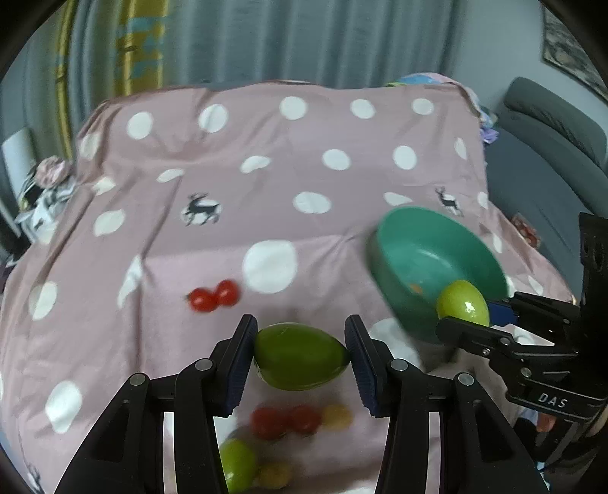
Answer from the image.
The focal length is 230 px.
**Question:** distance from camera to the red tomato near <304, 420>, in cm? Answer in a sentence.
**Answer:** The camera is separated from the red tomato near <304, 420> by 16.1cm.

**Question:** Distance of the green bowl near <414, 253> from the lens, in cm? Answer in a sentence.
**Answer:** Seen from the camera, the green bowl near <414, 253> lies at a depth of 34.5cm.

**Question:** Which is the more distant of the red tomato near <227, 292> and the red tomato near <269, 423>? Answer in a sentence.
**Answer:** Comparing the red tomato near <269, 423> and the red tomato near <227, 292>, the more distant object is the red tomato near <227, 292>.

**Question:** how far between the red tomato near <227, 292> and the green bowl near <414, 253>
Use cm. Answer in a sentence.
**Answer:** Between the red tomato near <227, 292> and the green bowl near <414, 253>, the distance is 28.2cm.

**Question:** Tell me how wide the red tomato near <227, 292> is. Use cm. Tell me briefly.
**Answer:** In reality, the red tomato near <227, 292> is 2.8cm wide.

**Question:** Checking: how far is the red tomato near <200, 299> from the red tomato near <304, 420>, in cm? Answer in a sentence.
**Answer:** distance from the red tomato near <200, 299> to the red tomato near <304, 420> is roughly 16.1cm

